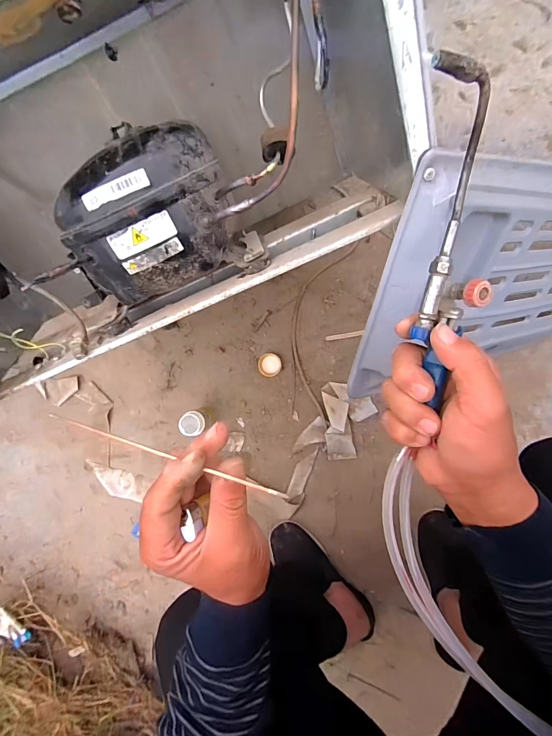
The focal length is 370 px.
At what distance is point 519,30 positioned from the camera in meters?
0.751

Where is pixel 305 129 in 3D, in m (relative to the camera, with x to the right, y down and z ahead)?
(0.035, -0.288, 0.441)

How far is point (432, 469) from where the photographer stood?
28.5 centimetres

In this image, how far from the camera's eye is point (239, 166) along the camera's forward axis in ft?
1.459

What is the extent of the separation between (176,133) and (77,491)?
0.818 m

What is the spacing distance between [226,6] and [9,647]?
119.1 cm

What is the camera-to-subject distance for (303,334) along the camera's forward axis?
789mm

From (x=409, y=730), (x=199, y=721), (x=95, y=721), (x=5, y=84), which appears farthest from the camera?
(x=95, y=721)

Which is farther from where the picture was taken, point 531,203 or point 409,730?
point 409,730

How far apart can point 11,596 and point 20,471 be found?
275 millimetres

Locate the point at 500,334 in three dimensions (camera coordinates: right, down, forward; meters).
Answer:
(0.326, -0.049, 0.540)

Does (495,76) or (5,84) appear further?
(495,76)

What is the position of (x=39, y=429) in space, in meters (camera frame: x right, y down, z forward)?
(-0.551, 0.143, 0.846)

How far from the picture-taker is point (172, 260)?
0.346 meters

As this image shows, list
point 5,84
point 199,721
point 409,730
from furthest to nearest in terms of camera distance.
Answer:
1. point 409,730
2. point 5,84
3. point 199,721

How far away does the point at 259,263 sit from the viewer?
377 millimetres

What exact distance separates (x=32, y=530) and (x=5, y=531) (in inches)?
2.76

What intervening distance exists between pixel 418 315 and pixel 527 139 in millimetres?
743

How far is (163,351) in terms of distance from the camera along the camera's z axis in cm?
81.8

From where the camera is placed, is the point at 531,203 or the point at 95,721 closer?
the point at 531,203

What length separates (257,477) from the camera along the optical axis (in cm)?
79.9

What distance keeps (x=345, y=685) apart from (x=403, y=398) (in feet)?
2.702

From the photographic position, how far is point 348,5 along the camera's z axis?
11.73 inches
